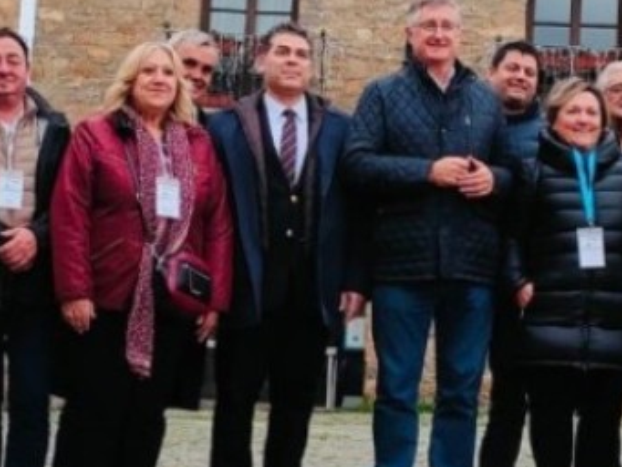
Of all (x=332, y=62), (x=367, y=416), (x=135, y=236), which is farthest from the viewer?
(x=332, y=62)

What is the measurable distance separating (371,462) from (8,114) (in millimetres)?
5285

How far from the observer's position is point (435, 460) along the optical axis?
21.7 ft

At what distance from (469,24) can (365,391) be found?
15.4ft

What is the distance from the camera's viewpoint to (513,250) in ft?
22.0

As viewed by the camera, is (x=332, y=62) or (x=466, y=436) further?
(x=332, y=62)

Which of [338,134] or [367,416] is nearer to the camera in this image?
[338,134]

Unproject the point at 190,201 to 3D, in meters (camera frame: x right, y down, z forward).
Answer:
(-0.44, -0.12, 6.16)

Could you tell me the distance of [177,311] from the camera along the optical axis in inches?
240

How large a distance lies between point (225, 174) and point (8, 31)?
0.97 m

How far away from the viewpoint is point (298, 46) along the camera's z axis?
253 inches

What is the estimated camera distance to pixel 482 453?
7149 mm

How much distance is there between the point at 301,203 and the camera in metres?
6.41

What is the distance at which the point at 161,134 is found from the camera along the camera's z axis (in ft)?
20.4

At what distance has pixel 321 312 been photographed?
20.8 ft

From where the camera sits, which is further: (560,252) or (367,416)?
(367,416)

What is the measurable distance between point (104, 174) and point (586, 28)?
15570mm

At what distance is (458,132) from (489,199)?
290 mm

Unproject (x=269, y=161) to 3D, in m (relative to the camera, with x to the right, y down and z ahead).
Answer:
(-0.16, -0.28, 6.40)

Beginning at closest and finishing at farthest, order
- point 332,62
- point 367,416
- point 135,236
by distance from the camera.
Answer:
1. point 135,236
2. point 367,416
3. point 332,62

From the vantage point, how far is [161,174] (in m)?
6.11

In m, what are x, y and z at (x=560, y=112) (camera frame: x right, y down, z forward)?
(1.01, -0.49, 6.81)

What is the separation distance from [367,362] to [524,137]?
46.3 ft
